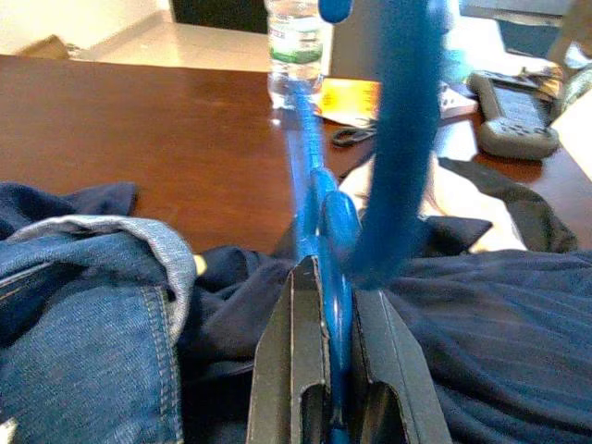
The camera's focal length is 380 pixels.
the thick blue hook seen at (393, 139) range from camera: 4.6 cm.
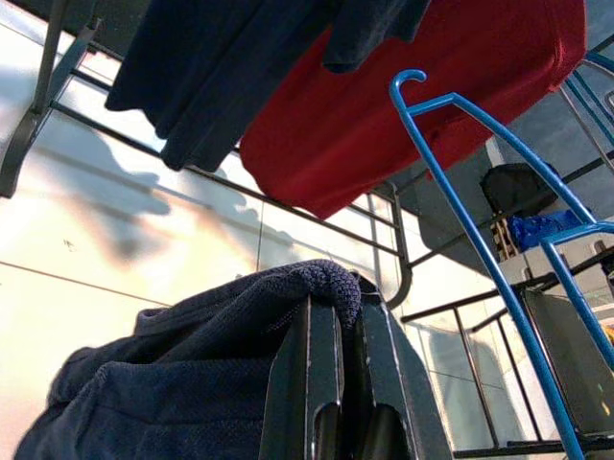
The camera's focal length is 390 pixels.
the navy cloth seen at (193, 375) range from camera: 10.9 cm.
